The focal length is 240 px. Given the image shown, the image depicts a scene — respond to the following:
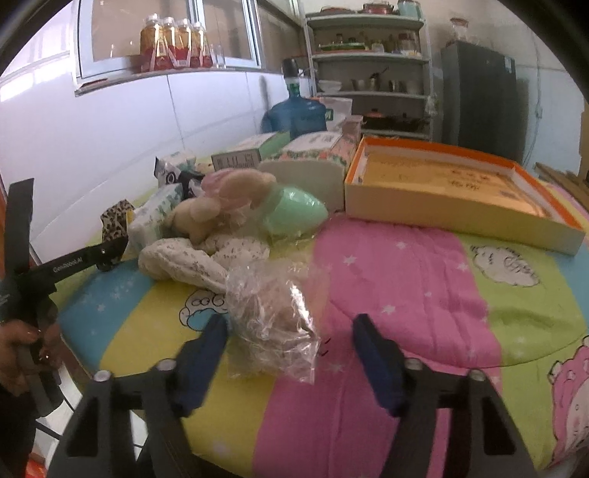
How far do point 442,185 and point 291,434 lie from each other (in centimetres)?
29.5

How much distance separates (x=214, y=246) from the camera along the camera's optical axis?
0.196m

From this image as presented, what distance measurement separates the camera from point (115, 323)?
14.1 cm

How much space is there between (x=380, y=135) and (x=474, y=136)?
83.6 centimetres

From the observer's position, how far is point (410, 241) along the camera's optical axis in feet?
0.580

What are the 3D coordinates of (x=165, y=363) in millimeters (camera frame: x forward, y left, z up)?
(68, 47, -45)

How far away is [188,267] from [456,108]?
83.09 inches

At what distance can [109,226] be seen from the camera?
0.712ft

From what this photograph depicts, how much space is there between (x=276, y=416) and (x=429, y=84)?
2171 millimetres

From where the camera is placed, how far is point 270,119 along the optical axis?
0.972 meters

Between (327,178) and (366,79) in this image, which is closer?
(327,178)

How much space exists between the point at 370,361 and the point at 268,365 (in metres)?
0.043

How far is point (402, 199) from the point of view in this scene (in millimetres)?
184

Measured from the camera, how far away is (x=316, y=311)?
105mm

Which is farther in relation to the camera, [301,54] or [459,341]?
[301,54]

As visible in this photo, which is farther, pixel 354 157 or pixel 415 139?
pixel 415 139

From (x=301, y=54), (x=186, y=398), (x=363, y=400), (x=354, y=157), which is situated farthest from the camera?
(x=301, y=54)

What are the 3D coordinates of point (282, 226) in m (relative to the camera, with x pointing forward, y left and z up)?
(0.186, 0.009, 0.010)

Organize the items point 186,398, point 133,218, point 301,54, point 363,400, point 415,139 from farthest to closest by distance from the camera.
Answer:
point 415,139, point 301,54, point 133,218, point 363,400, point 186,398

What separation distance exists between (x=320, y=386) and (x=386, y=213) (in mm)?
154

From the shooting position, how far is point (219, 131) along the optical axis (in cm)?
67.6

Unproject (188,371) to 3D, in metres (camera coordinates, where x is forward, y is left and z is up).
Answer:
(0.065, 0.036, -0.045)

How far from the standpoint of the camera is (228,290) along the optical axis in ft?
0.360
